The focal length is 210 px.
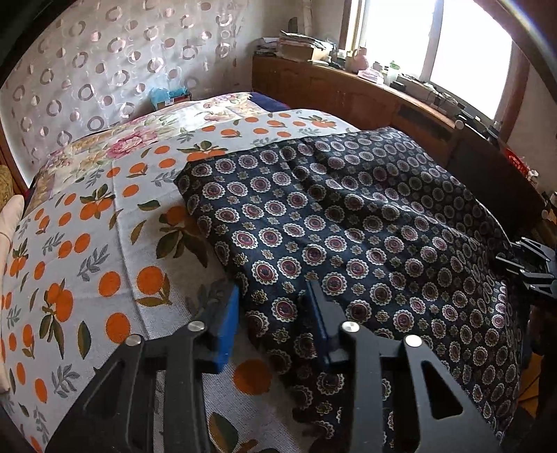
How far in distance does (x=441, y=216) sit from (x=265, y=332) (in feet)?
0.66

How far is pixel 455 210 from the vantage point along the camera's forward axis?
16.8cm

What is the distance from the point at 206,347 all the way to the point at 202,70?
212.8 cm

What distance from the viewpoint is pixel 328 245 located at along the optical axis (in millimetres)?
140

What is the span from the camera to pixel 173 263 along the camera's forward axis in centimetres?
13.7

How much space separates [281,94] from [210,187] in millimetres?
1879

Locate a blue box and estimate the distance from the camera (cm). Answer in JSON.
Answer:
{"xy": [171, 96], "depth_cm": 136.2}

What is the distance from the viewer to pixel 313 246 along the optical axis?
0.453 feet

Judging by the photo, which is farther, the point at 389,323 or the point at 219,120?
the point at 219,120

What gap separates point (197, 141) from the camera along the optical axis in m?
0.24

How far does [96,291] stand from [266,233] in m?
0.14

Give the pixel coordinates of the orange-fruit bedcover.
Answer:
[87,244]

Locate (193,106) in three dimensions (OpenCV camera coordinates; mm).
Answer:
(-473, -756, 1043)

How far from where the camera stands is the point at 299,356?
0.318 feet

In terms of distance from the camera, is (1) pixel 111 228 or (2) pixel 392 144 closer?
(1) pixel 111 228

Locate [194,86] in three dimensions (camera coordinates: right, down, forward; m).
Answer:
(-0.712, -1.330, 1.507)

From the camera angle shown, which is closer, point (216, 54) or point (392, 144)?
point (392, 144)

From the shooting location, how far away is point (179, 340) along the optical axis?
68 millimetres

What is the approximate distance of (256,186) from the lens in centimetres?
16.7
